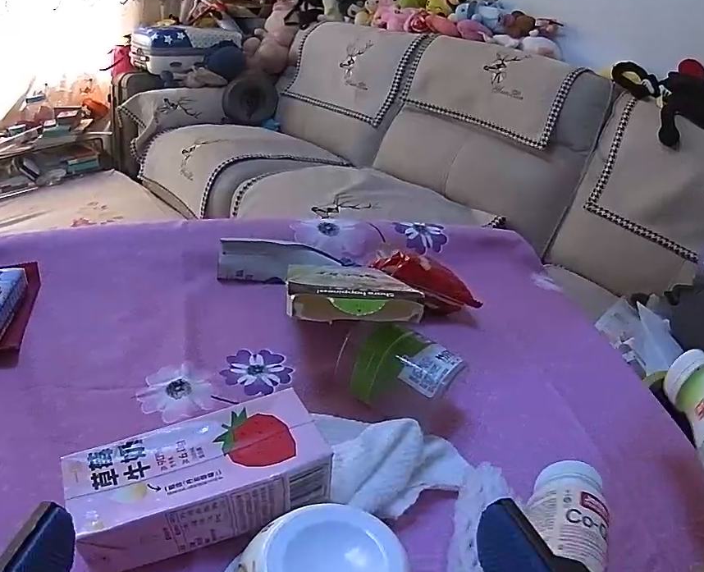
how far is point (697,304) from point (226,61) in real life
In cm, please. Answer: The distance is about 206.0 centimetres.
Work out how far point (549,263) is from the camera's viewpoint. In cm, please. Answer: About 135.4 centimetres from the camera.
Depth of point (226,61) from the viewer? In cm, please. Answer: The camera is 211.4 centimetres from point (226,61).
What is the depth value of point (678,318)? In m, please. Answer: Roughly 0.845 metres.
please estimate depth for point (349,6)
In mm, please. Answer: 2034 millimetres.
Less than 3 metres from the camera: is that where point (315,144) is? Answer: yes
